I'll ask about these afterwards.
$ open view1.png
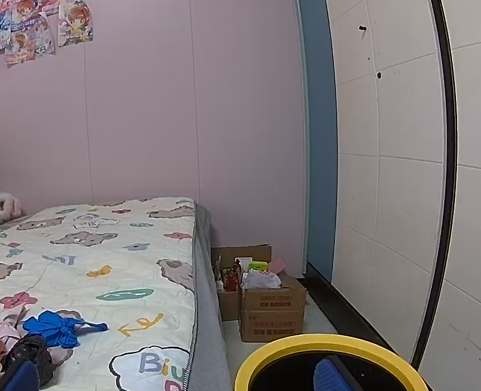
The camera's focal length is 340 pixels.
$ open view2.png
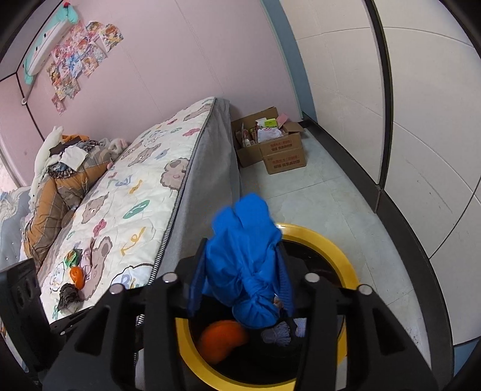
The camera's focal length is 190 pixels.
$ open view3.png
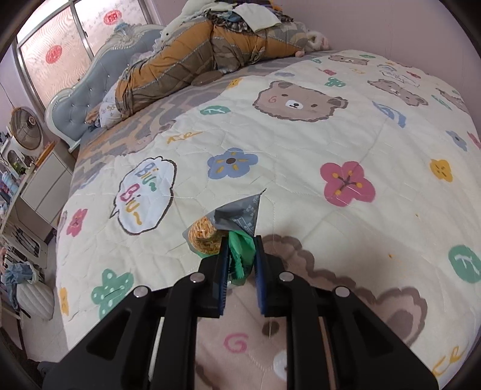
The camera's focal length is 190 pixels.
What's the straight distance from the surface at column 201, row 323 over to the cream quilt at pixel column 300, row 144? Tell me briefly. Around 0.29 m, point to point.
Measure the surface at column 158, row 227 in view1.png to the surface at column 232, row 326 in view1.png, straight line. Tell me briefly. Approximately 0.69 m.
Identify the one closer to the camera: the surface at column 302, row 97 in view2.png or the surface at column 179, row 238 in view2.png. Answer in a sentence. It looks like the surface at column 179, row 238 in view2.png is nearer.
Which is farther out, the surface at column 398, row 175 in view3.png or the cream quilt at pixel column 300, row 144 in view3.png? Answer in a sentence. That would be the cream quilt at pixel column 300, row 144 in view3.png.
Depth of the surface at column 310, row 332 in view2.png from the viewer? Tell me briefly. Maybe 0.05 m.
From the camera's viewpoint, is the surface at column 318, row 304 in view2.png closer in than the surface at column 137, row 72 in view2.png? yes
